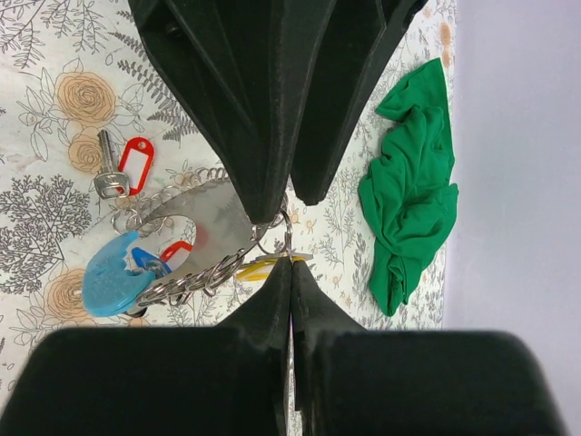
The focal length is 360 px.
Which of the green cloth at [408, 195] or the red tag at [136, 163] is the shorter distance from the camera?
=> red tag
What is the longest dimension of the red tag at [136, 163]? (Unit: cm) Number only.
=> 3.7
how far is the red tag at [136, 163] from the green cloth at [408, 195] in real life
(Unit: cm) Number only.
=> 35.7
